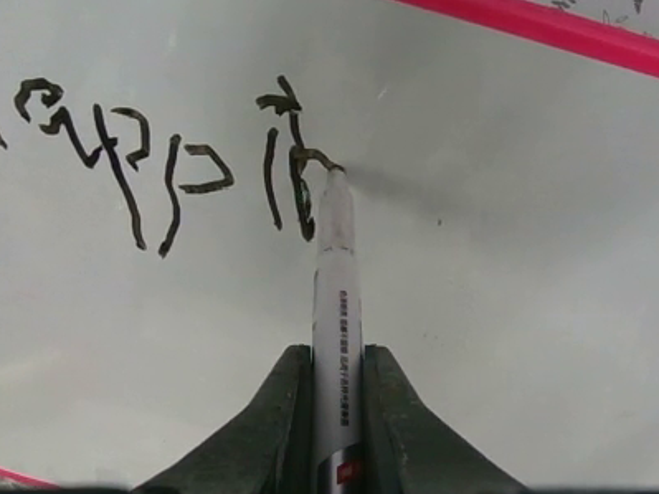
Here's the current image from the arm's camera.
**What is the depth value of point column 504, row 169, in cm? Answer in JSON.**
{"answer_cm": 16.6}

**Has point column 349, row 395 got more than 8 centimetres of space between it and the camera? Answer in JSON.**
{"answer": true}

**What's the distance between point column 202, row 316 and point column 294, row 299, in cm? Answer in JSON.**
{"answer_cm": 3.5}

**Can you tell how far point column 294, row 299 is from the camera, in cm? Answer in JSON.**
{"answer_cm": 21.4}

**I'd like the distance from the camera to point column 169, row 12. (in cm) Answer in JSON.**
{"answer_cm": 15.7}

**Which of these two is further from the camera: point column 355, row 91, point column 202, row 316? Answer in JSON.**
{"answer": "point column 202, row 316"}

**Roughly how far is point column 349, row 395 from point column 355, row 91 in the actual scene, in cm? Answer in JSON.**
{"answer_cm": 7.3}

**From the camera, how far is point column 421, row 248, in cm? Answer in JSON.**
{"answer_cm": 18.9}

